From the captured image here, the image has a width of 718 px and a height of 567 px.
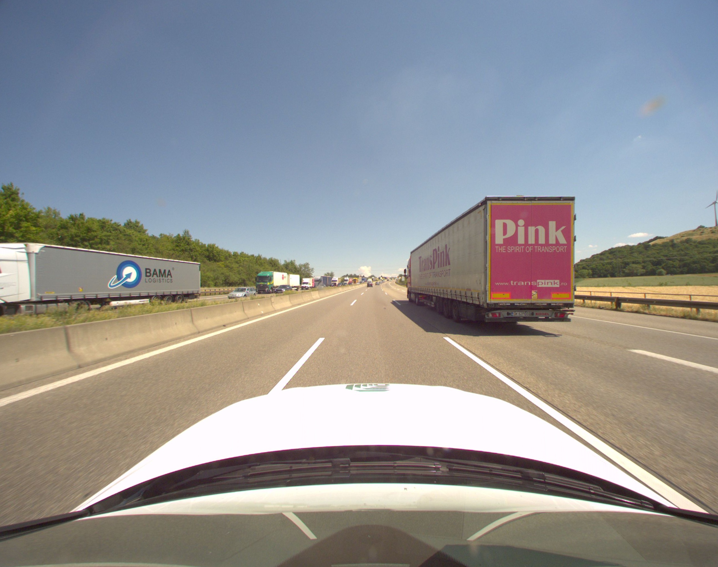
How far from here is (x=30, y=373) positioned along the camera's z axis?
433cm

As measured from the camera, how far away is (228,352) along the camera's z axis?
6.10 meters

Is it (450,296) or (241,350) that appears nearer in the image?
(241,350)

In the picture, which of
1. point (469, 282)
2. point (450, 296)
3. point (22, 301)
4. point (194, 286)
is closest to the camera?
point (469, 282)

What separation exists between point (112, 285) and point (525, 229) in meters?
24.7

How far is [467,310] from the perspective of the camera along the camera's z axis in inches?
367

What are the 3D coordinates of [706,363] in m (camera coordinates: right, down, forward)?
(6.35, 1.50, 4.97)

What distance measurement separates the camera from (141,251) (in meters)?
48.7

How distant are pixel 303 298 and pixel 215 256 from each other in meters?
60.6

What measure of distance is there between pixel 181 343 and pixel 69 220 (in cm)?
5106

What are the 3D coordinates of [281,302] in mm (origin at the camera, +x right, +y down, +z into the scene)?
(-5304, 1286, 17353)

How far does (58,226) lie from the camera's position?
1623 inches

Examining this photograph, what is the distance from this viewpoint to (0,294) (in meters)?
10.3

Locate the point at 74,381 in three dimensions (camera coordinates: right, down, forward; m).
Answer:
(-4.71, 1.59, 4.37)

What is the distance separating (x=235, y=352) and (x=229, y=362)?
760mm

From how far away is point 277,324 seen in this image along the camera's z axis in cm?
1041

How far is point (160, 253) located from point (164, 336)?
63.0 metres

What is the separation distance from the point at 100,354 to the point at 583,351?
10253 mm

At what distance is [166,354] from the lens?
6006mm

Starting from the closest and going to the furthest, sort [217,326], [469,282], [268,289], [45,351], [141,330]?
[45,351] → [141,330] → [469,282] → [217,326] → [268,289]

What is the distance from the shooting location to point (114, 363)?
5297 millimetres

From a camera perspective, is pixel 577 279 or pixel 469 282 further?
pixel 469 282

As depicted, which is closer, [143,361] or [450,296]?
[143,361]
